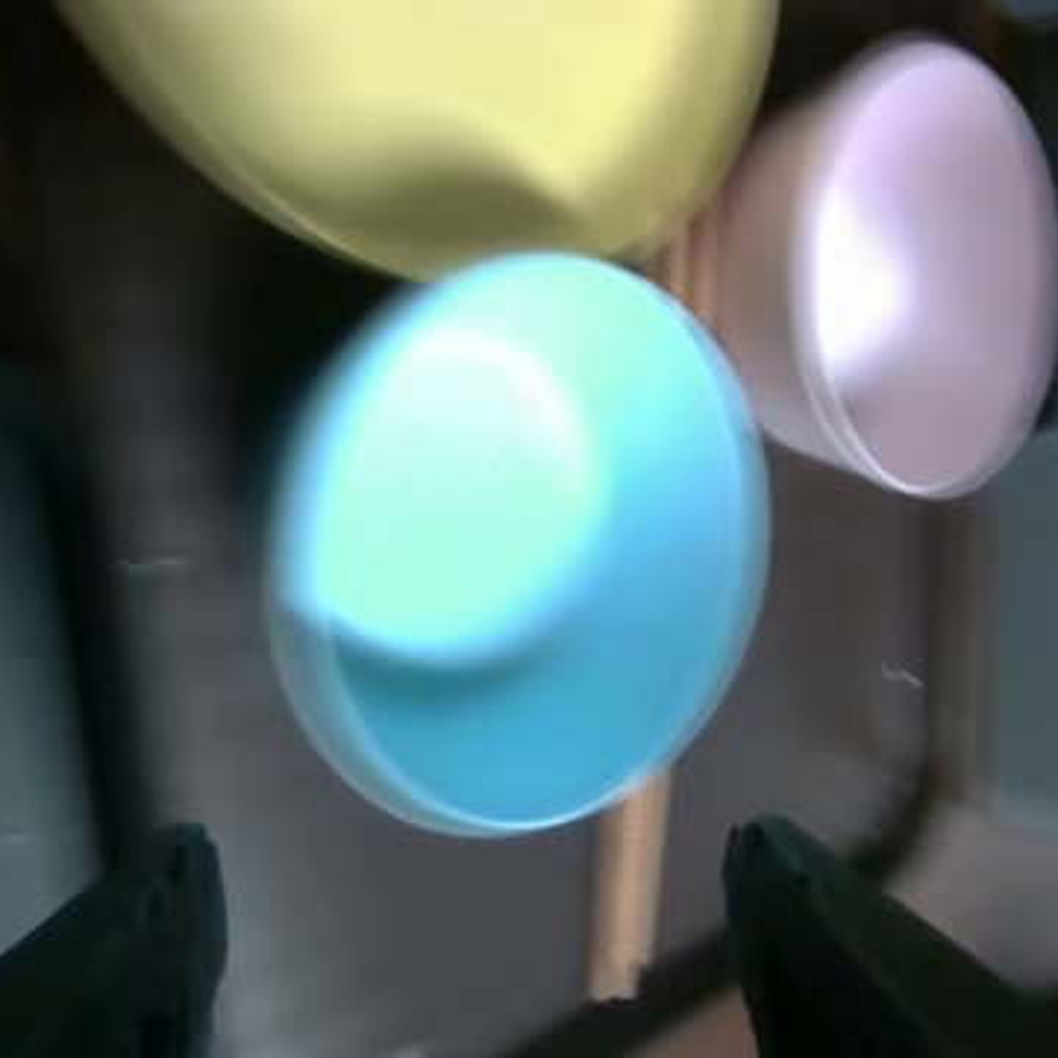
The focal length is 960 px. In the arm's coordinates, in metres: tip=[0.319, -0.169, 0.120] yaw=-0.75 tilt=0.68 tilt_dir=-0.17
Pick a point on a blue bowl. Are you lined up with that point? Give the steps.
Blue bowl: pixel (521, 539)
Where the gripper would land if it went straight down: (121, 634)
Error right in the picture ≈ 0.099 m
Error up in the picture ≈ 0.016 m
Picture right, in the arm's axes = (cos(yaw), sin(yaw)) = (cos(-0.75), sin(-0.75)) = (0.732, -0.682)
Picture up, in the arm's axes = (-sin(yaw), cos(yaw)) = (0.682, 0.732)
Move = error right × picture right + error up × picture up = 0.099 × (0.732, -0.682) + 0.016 × (0.682, 0.732) = (0.083, -0.056) m
Goal = tip + move = (0.319, -0.169) + (0.083, -0.056) = (0.402, -0.225) m
Distance to move = √(0.083² + (-0.056)²) = 0.100 m
Lined up (within 0.02 m)? 0.100 ≥ 0.02, so no
